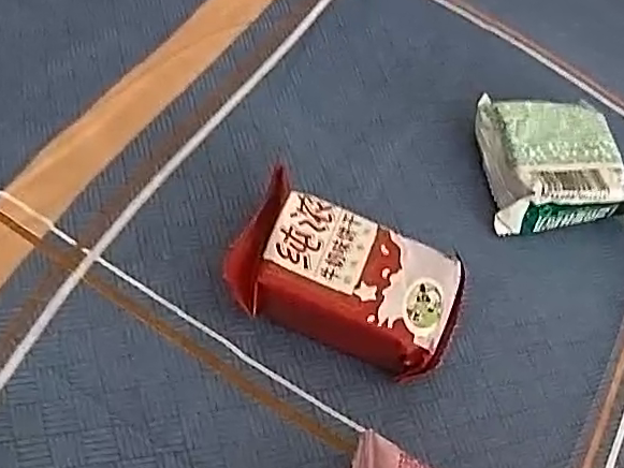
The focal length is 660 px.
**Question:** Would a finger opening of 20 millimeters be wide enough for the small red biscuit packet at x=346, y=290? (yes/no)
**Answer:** no

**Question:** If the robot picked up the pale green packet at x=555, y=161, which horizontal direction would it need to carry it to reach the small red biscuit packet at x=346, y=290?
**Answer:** left

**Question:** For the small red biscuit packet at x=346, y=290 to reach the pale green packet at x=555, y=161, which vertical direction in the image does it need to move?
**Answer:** up

